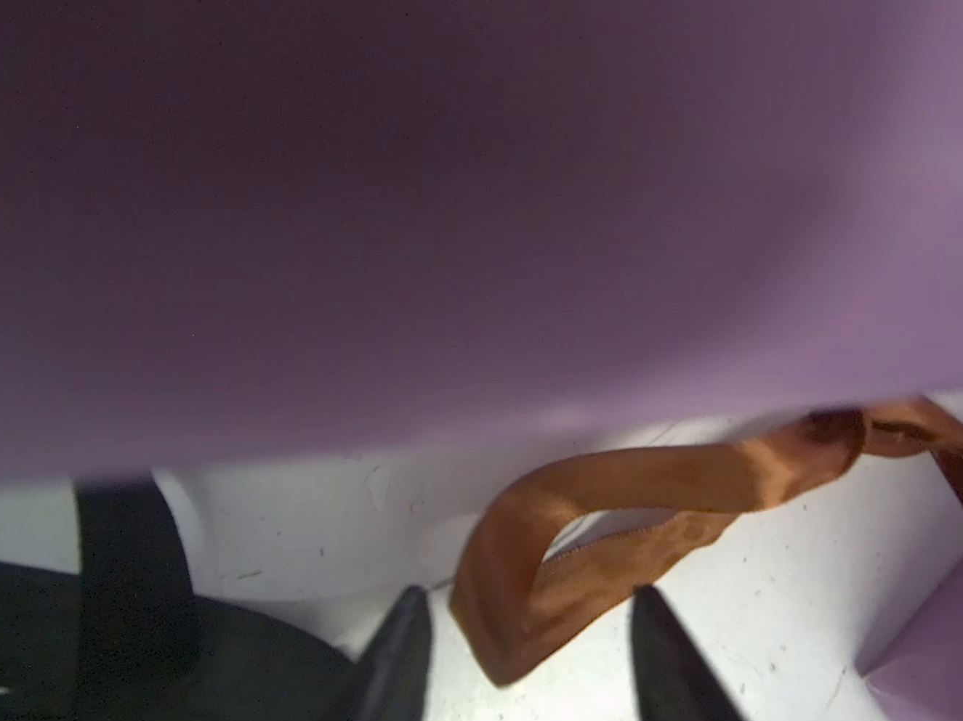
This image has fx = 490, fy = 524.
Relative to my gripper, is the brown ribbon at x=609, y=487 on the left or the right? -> Right
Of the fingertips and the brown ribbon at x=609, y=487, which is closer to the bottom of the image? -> The fingertips
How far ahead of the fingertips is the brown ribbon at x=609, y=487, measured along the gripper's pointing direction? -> Around 4.5 centimeters
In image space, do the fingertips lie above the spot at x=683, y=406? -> No
